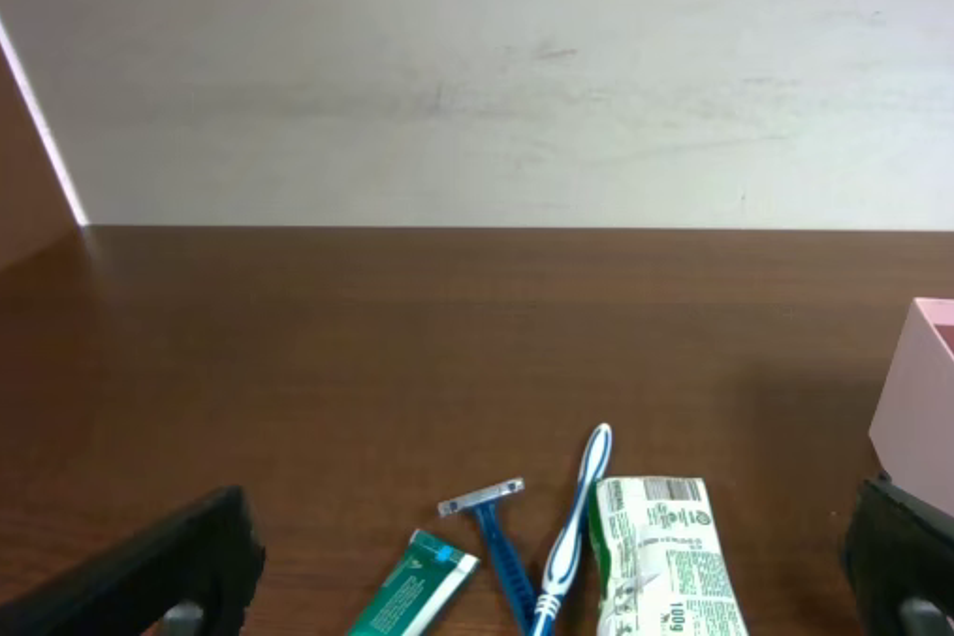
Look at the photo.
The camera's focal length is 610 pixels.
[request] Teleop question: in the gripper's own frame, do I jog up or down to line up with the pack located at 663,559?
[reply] Down
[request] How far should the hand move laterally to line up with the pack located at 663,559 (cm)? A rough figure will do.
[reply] Right by 4 centimetres
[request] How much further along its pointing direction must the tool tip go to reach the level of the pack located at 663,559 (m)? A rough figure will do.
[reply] 0.11 metres
